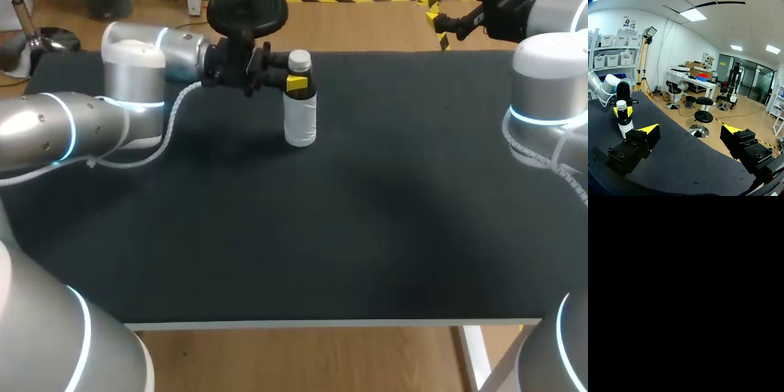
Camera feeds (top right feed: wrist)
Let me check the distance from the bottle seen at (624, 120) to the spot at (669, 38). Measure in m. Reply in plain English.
2.94 metres or so.

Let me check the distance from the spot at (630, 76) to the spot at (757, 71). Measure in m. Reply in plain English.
6.30 metres or so.

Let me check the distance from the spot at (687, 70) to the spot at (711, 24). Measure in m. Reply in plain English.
1.84 metres or so.

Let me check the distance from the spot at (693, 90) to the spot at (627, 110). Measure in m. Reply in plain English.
3.43 metres or so.

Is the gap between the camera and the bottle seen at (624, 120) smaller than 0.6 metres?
Yes.

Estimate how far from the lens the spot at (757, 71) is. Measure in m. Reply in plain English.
Roughly 3.80 metres from the viewpoint.

